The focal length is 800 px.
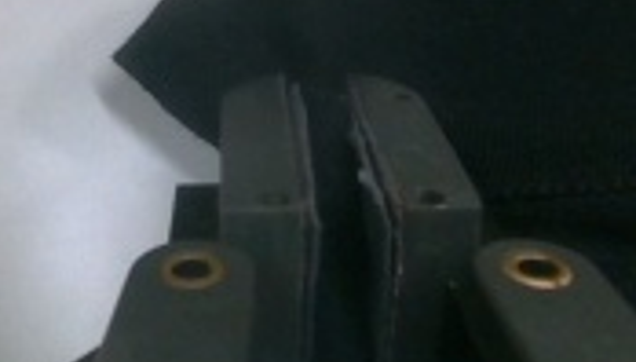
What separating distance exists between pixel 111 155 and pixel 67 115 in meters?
0.02

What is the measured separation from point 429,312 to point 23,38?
0.08 metres

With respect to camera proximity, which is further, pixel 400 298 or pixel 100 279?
pixel 100 279

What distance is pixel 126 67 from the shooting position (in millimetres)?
108

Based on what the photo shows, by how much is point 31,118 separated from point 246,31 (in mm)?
37

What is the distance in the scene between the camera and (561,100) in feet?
0.39

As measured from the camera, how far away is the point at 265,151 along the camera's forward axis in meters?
0.09

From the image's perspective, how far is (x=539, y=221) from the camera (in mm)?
105

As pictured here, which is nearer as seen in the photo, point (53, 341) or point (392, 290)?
point (392, 290)

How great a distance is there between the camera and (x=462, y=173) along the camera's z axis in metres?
0.08

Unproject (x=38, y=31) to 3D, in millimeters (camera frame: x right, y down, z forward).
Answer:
(-46, -25, 126)

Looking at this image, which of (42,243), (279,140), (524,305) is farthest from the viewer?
(42,243)

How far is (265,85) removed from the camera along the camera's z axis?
10.7 centimetres

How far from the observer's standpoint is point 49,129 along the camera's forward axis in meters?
0.12

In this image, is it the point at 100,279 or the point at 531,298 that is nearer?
the point at 531,298

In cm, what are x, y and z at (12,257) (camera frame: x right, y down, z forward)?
(-4.3, 1.1, 11.1)

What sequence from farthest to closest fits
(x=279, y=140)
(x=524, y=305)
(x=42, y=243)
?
(x=42, y=243), (x=279, y=140), (x=524, y=305)

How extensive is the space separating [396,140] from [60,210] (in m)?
0.05

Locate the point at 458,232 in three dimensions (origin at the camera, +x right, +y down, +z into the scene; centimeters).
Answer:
(1.3, 0.5, 7.8)

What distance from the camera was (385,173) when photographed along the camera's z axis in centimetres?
8.3

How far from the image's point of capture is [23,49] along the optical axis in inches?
4.88

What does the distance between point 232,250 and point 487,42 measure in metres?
0.07

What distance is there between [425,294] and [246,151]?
0.078 feet
